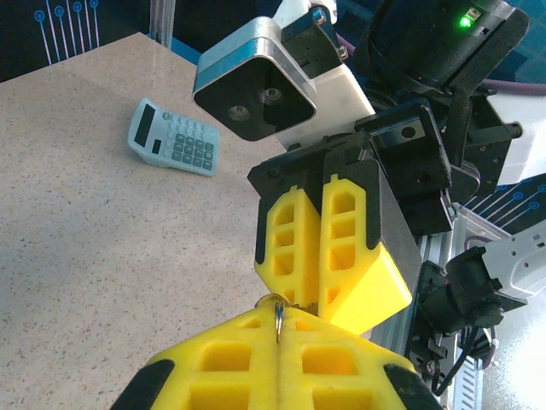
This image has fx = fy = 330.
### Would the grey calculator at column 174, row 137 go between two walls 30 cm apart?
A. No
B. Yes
B.

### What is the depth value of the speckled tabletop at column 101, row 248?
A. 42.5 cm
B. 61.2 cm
A.

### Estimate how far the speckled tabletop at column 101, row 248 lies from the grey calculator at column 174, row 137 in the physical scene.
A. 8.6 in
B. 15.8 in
A.

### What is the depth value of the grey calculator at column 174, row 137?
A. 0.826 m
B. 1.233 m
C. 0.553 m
C.

